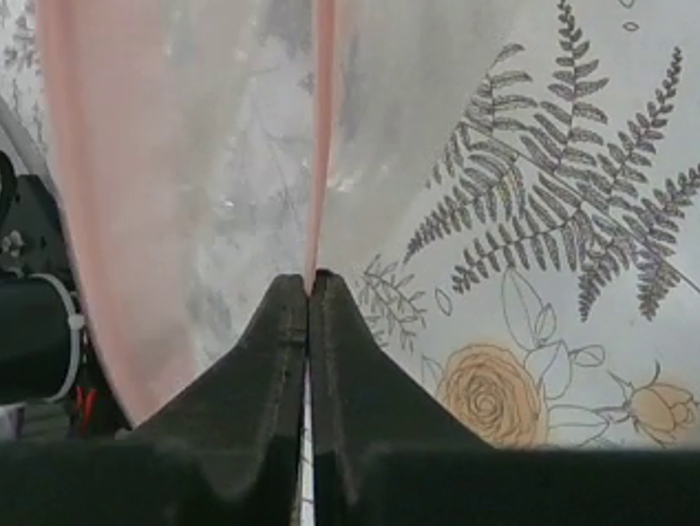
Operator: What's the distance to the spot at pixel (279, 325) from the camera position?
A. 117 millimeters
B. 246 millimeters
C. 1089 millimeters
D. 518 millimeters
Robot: A.
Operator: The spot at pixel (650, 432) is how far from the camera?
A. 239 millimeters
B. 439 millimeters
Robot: A.
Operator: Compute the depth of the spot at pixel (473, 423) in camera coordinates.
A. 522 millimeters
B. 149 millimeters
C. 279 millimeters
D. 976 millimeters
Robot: C.
